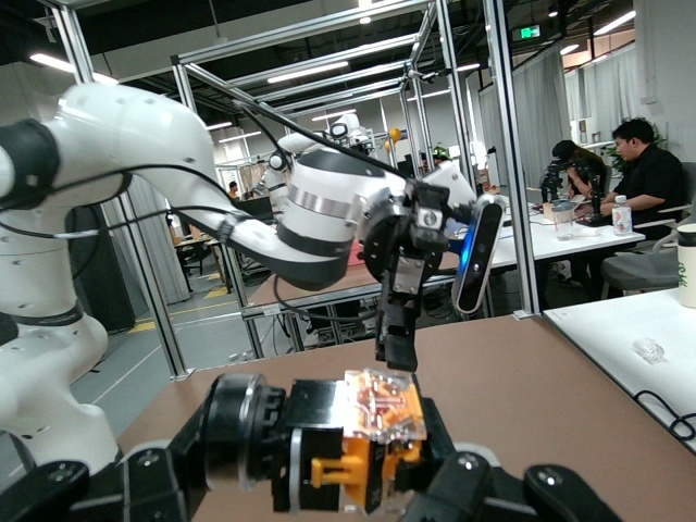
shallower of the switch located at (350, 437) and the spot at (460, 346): The switch located at (350, 437).
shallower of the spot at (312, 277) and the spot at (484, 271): The spot at (484, 271).
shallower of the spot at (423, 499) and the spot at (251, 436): The spot at (423, 499).
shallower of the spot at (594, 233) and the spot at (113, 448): The spot at (113, 448).
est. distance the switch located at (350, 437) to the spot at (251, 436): 3.0 cm.
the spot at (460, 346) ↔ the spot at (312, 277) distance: 83.0 cm.
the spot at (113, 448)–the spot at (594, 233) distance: 220.6 cm.
